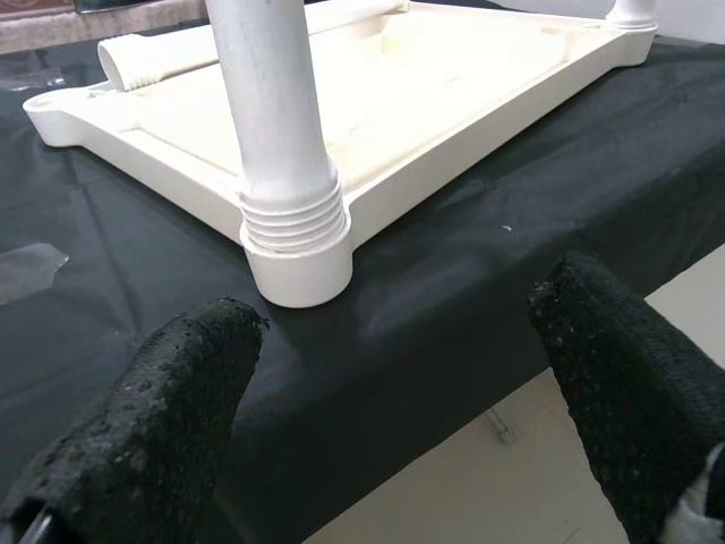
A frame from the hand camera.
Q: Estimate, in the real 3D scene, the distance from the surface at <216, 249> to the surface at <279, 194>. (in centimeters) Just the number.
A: 10.9
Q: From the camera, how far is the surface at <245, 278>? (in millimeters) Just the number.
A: 262
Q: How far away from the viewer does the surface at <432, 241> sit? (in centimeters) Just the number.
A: 27.4
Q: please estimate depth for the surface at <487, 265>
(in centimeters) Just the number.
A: 25.5
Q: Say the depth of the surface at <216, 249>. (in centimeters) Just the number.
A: 28.6
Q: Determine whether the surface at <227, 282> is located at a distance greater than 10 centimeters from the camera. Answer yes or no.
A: Yes.
